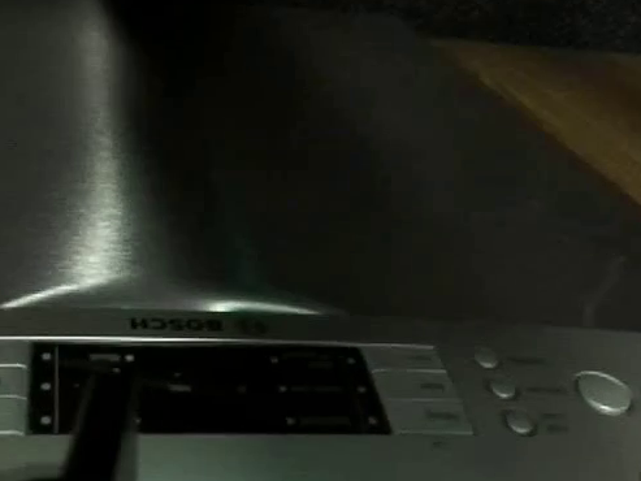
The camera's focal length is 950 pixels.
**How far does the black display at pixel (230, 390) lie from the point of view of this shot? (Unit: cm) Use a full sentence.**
The range from the camera to the black display at pixel (230, 390) is 31.7 centimeters.

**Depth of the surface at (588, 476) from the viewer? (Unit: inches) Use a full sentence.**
Looking through the camera, the surface at (588, 476) is about 12.6 inches away.

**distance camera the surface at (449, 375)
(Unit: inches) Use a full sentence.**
Relative to the camera, the surface at (449, 375) sits at a depth of 13.8 inches.

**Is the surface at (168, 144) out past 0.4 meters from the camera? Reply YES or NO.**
YES

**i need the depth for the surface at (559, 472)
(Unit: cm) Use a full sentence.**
Relative to the camera, the surface at (559, 472) sits at a depth of 32.0 centimeters.

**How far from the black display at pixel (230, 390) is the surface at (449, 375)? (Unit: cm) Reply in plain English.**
Straight-line distance, the surface at (449, 375) to the black display at pixel (230, 390): 8.3 centimeters.

